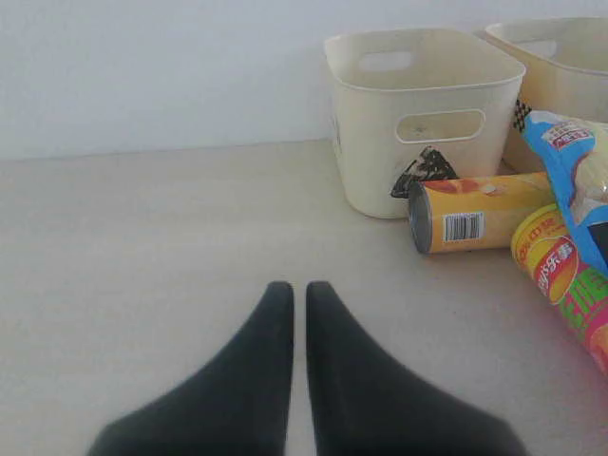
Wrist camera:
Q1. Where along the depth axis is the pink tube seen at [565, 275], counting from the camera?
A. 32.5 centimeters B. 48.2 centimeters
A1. A

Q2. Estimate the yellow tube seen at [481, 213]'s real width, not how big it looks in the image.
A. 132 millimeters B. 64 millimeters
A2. B

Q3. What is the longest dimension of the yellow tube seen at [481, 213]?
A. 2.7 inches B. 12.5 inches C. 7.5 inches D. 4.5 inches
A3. D

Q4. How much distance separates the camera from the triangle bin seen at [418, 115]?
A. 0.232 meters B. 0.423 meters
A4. B

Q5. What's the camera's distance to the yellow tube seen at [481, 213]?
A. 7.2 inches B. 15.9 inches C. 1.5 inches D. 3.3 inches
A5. B

